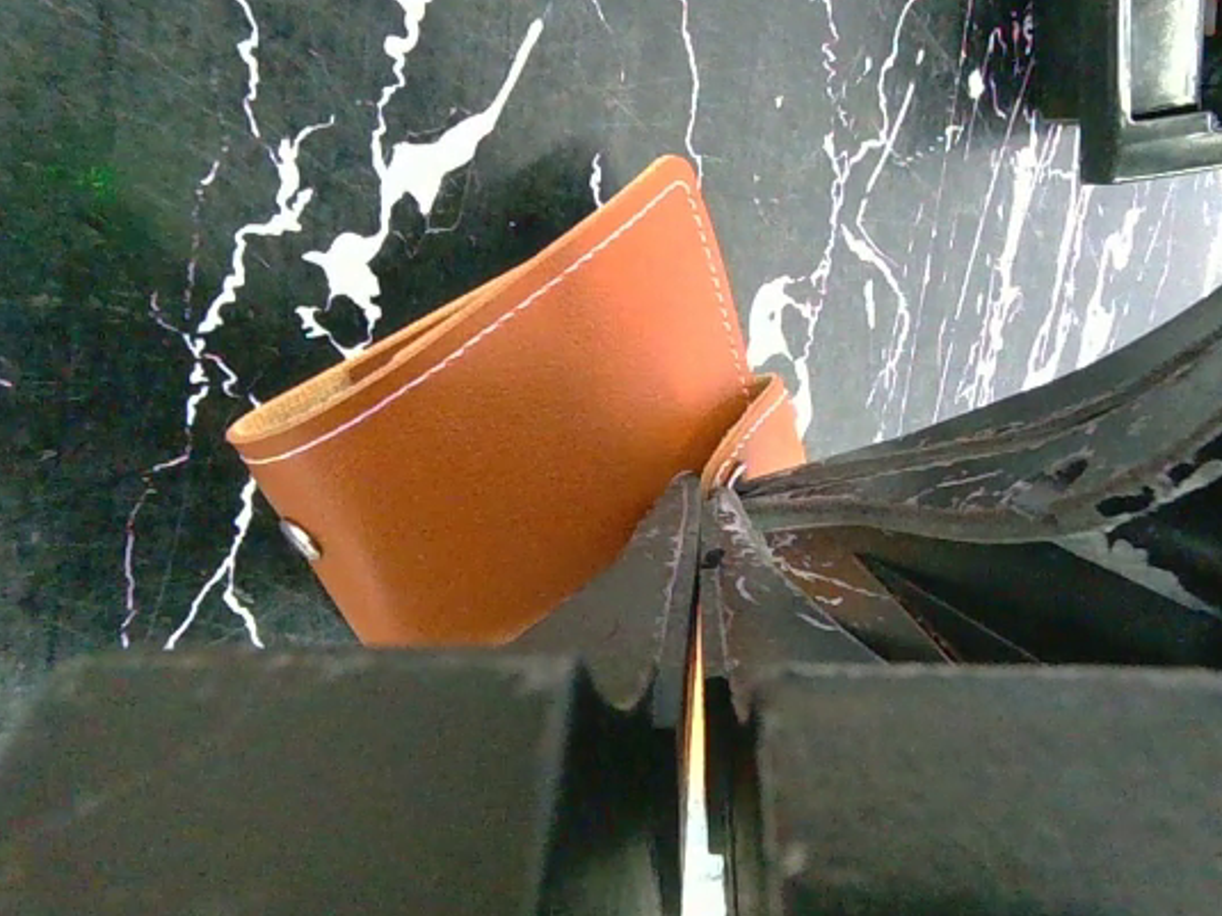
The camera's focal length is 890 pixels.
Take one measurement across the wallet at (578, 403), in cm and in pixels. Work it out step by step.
Actual size ≈ 7.7 cm
Opposite edges: (312, 565), (734, 309)
Size in the image = √((734 - 312)² + (565 - 309)²) = 494 px
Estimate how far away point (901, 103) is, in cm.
19.9
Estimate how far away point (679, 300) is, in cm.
14.4
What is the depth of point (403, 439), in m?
0.113
